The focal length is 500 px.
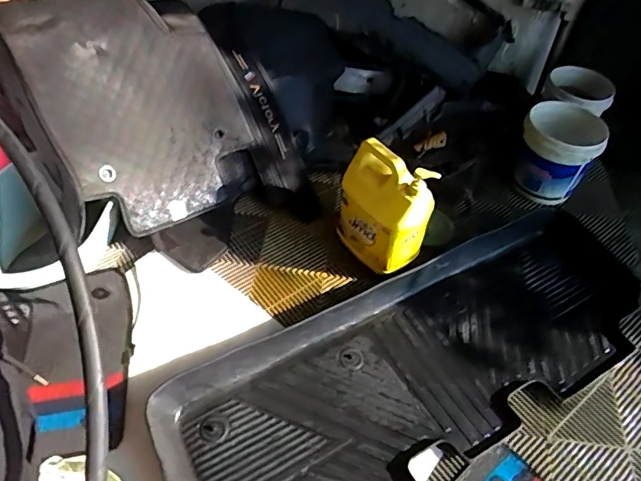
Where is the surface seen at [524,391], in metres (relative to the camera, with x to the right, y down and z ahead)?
(0.544, 0.401, 1.302)

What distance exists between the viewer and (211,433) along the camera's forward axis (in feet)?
3.824

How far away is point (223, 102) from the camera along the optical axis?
5.198 ft

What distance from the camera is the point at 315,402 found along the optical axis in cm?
124.7

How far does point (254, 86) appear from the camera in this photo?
159.6cm

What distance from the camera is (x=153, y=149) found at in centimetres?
149.6

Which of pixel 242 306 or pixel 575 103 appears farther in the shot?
pixel 575 103

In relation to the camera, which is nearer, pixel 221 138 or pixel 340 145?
pixel 221 138

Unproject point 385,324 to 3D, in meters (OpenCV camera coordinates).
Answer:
(0.184, 0.234, 1.392)

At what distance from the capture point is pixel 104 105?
146.3cm

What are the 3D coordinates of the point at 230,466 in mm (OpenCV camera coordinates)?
(-199, 501, 1124)

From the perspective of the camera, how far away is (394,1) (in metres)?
1.896

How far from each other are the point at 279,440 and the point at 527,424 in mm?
626

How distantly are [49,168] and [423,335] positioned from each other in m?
1.177

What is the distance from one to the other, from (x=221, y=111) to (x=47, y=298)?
2.374ft

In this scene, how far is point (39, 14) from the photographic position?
1.483 meters

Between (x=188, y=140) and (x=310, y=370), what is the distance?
2.573 feet

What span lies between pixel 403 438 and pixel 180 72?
1.229 meters

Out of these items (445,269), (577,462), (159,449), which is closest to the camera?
(159,449)

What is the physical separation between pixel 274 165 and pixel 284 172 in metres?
0.038

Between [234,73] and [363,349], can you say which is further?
[234,73]

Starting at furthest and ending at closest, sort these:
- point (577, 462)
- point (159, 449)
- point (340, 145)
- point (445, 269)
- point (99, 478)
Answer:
point (340, 145), point (445, 269), point (577, 462), point (159, 449), point (99, 478)

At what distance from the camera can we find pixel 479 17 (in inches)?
84.35
